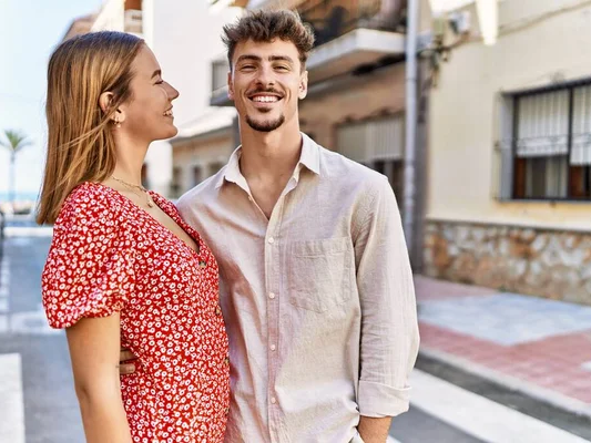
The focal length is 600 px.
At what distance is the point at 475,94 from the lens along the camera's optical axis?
30.5 feet

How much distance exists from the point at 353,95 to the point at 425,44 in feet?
7.92

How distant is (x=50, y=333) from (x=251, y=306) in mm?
5516

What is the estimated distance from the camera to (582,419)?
4.09 m

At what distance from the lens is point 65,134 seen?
1451 millimetres

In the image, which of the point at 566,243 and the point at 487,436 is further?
the point at 566,243

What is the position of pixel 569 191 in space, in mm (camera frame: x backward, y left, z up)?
(-8175, -3698, 412)

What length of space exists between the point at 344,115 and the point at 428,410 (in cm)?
917

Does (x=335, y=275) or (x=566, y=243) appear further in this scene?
(x=566, y=243)

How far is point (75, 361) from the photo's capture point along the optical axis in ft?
4.30

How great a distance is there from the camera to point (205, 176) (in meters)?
22.8

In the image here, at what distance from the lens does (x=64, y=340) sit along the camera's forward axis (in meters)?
6.24

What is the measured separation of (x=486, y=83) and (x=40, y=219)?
28.3 feet

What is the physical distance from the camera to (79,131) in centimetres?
145

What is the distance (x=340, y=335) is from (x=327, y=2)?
38.3 ft

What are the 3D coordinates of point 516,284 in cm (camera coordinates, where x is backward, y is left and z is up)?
(-874, -319, -91)

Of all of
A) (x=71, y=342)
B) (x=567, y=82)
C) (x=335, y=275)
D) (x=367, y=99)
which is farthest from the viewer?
(x=367, y=99)

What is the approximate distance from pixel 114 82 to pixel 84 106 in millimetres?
99

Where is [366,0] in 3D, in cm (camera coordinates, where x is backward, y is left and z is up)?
(-1110, -131, 408)

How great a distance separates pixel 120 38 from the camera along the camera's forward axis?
1523 millimetres

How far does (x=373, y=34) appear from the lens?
33.9 ft

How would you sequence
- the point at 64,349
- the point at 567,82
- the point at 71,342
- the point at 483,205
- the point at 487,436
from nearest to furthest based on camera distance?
1. the point at 71,342
2. the point at 487,436
3. the point at 64,349
4. the point at 567,82
5. the point at 483,205

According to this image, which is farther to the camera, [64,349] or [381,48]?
[381,48]
